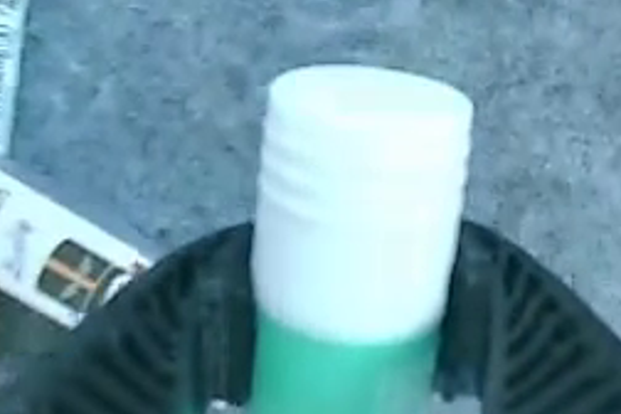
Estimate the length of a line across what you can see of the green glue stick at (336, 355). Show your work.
True span ≈ 1.9 cm
Endpoints: (254, 347), (433, 365)
Apparent span = √((433 - 254)² + (365 - 347)²) = 180 px
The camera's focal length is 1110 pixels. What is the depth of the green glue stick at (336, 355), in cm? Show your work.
Distance from the camera = focal length × true span / apparent span = 1110 × 1.9 / 180 = 11.7 cm
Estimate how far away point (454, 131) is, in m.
0.112
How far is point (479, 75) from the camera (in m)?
0.192
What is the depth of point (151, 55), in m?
0.198
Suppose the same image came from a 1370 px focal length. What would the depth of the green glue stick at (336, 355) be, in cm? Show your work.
Distance from the camera = focal length × true span / apparent span = 1370 × 1.9 / 180 = 14.5 cm
